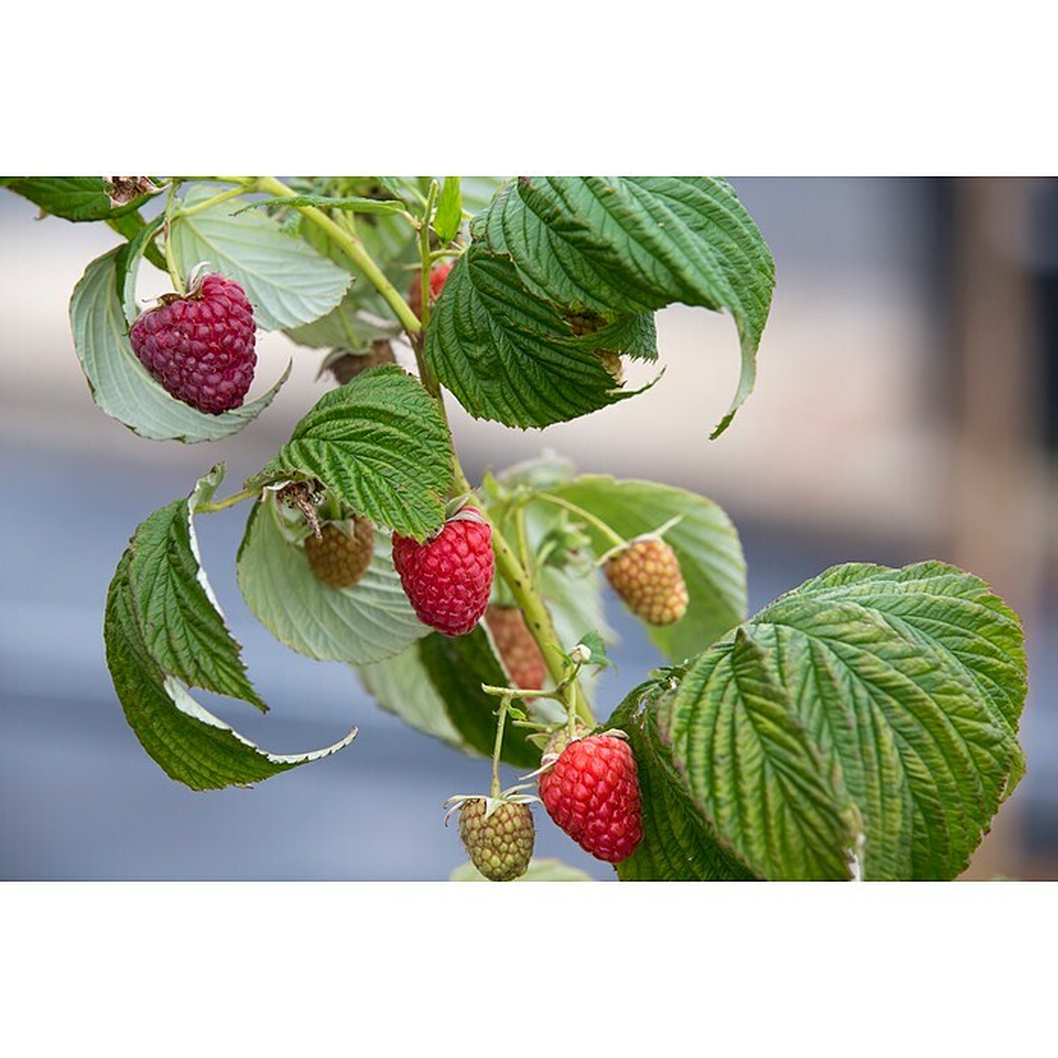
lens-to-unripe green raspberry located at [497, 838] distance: 13.5 in.
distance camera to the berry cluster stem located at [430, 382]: 14.0 in.
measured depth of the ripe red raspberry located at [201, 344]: 13.6 in.
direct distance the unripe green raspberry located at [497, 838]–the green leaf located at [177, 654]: 2.5 in.
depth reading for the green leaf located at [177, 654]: 13.5 in.
